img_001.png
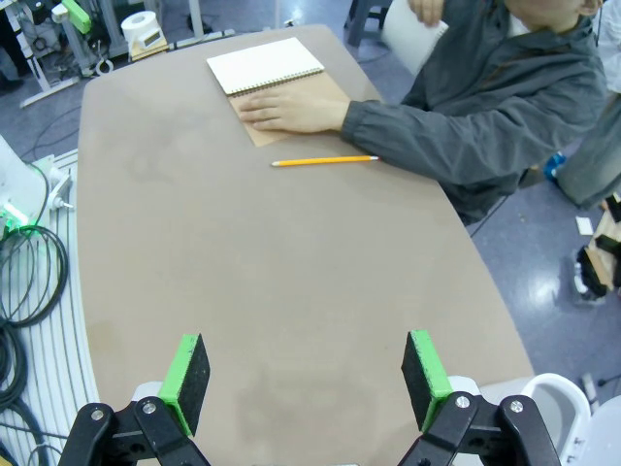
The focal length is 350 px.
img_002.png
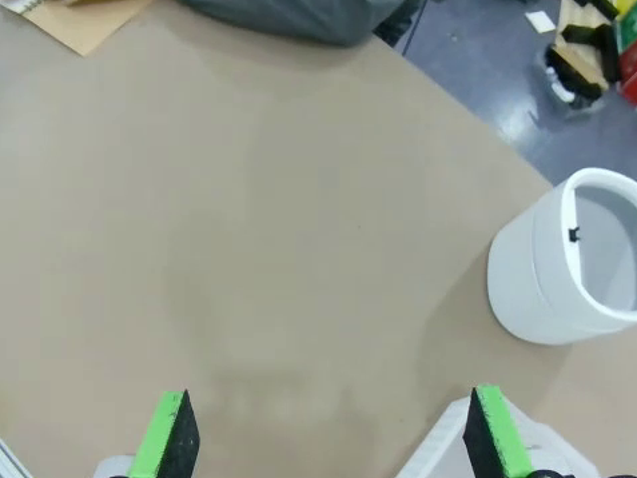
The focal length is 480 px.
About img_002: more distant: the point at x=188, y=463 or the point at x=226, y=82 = the point at x=226, y=82
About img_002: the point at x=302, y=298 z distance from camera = 0.44 m
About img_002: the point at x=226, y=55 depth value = 0.51 m
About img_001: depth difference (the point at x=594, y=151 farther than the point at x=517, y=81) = 0.95 m
